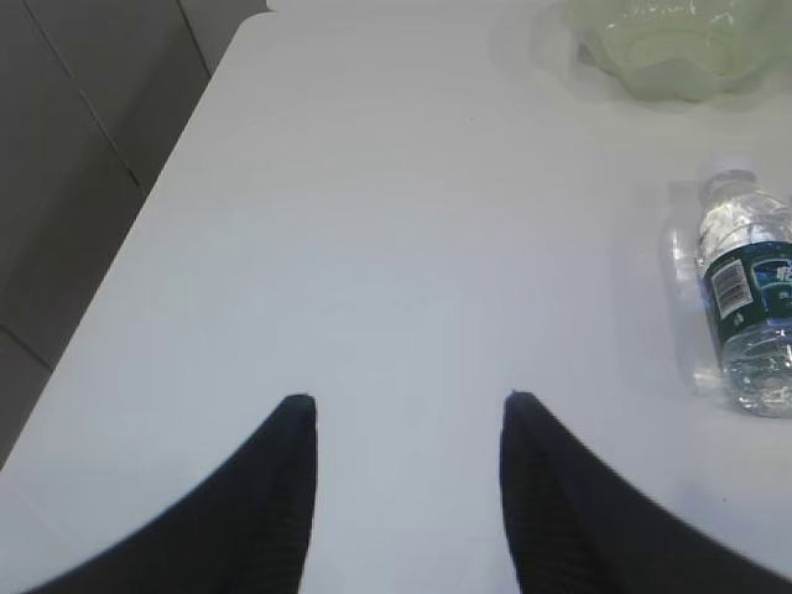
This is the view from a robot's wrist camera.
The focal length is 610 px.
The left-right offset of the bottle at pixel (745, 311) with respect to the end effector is 7.3 in to the right.
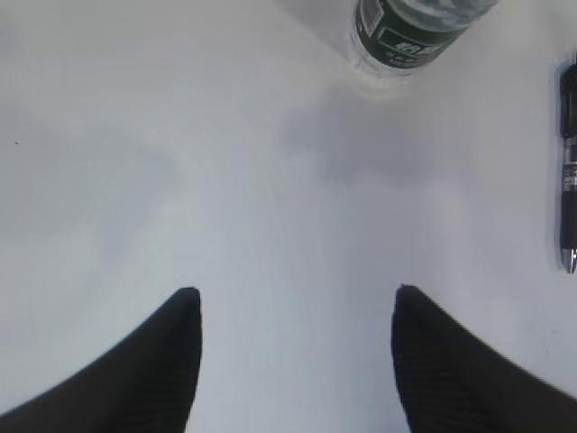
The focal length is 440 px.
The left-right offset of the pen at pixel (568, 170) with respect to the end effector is 6.9 in to the right.
